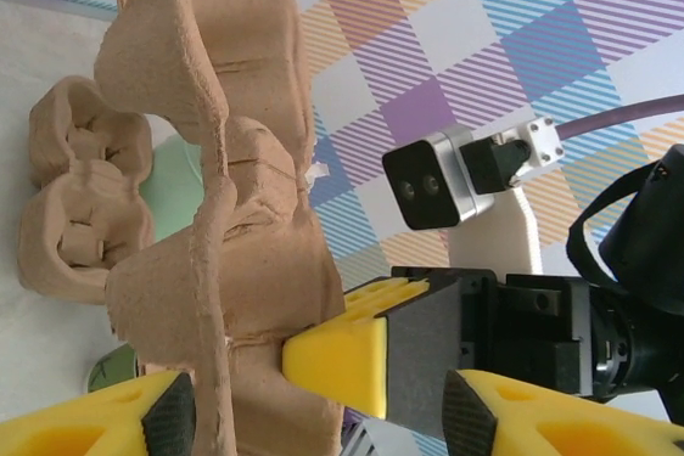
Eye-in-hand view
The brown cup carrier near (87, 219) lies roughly 16.5 in from the fingertips.
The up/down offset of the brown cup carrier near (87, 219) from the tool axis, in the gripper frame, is 5.1 in down.
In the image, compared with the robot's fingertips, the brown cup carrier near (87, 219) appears higher.
